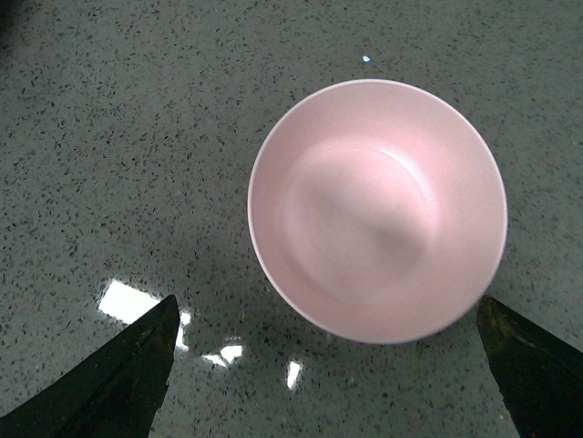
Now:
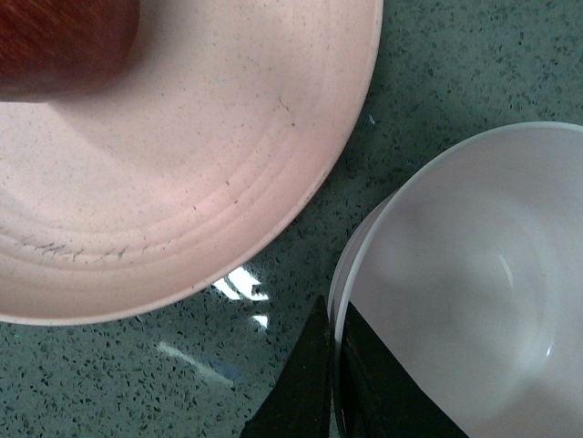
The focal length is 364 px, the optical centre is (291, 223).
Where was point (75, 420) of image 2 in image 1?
out of view
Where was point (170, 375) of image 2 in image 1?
out of view
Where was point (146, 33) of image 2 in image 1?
out of view
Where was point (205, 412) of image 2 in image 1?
out of view
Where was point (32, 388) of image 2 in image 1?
out of view
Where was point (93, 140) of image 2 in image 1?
out of view
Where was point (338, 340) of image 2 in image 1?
on the gripper
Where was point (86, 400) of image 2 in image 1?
out of view
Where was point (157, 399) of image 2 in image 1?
out of view
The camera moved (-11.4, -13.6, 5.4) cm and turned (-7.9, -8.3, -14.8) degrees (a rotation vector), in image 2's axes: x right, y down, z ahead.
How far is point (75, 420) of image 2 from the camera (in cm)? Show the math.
In image 1: out of view, so can't triangulate
Depth by eye ≈ 15.1 cm
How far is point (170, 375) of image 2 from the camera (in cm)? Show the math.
In image 1: out of view, so can't triangulate
Depth by eye ≈ 15.0 cm
